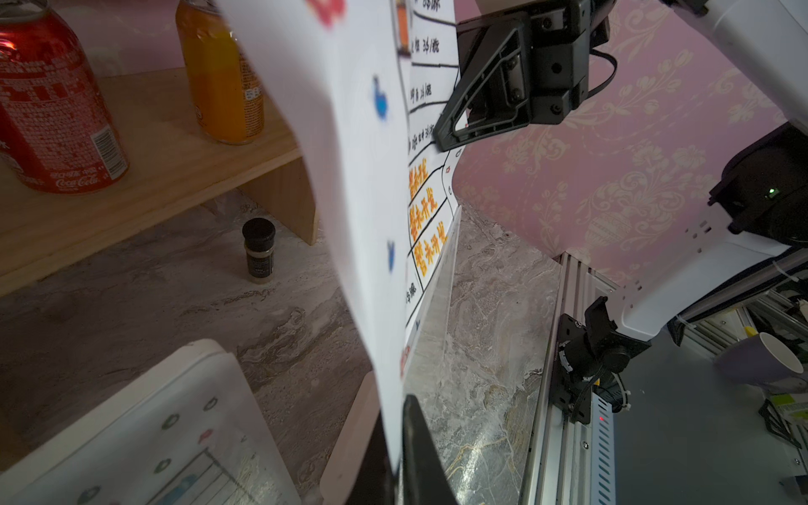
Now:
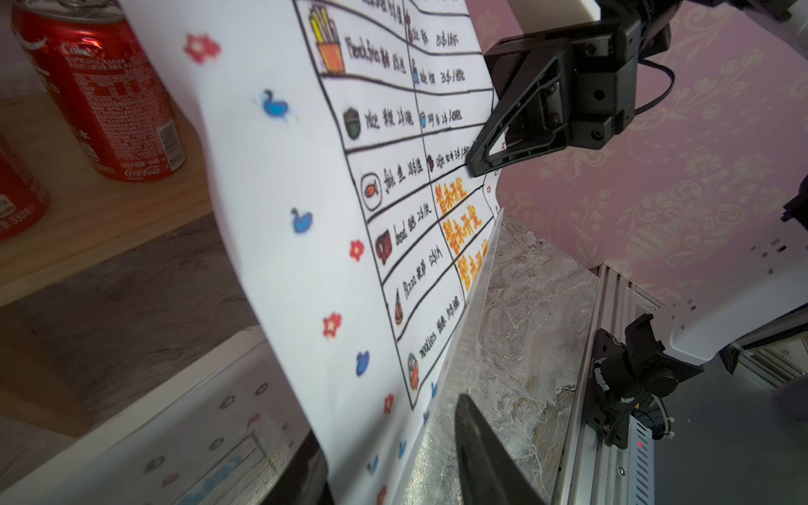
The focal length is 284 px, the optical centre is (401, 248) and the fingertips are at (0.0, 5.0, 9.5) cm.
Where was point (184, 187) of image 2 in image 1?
[128, 197]
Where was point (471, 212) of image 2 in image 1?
[429, 195]
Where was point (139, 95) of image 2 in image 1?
[66, 99]
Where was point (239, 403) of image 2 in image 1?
[184, 421]
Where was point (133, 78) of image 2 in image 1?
[56, 81]
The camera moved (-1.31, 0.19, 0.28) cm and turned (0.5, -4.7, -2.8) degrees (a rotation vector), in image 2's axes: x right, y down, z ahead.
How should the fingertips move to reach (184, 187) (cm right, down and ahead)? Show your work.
In image 1: (128, 197)
Lens distortion: small
Without the rotation = (128, 197) rotated by (-0.5, 4.7, 2.8) degrees = (172, 191)
Parallax in x = 172 - 184 = -12 px
Pixels from centre = 172 - 401 = -229 px
Depth = (focal length * move right - pixels from centre * move ahead) / parallax = (284 * (-1.31) - (-229) * 0.28) / (-12) = (-372.04 - (-64.12)) / (-12) = -307.92 / (-12) = 25.7 cm
Right of the camera ≈ -19.6 cm
Down from the camera ≈ -5.1 cm
From the fingertips = (right, down, depth) - fingertips = (-19.6, -5.1, 25.7) - (0.0, 5.0, 9.5) = (-19.6, -10.1, 16.2) cm
If I closed now, would that point be between the fingertips? no
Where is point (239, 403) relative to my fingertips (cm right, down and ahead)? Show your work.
In image 1: (184, 421)
Lens distortion: small
Without the rotation = (184, 421) rotated by (-0.5, 4.7, 2.8) degrees = (210, 405)
Parallax in x = 210 - 239 = -29 px
Pixels from centre = 210 - 401 = -191 px
Depth = (focal length * move right - pixels from centre * move ahead) / parallax = (284 * (-1.31) - (-191) * 0.28) / (-29) = (-372.04 - (-53.48)) / (-29) = -318.56 / (-29) = 11.0 cm
Right of the camera ≈ -6.3 cm
Down from the camera ≈ 5.7 cm
From the fingertips = (right, down, depth) - fingertips = (-6.3, 5.7, 11.0) - (0.0, 5.0, 9.5) = (-6.3, 0.7, 1.5) cm
If I closed now, would that point be between the fingertips? no
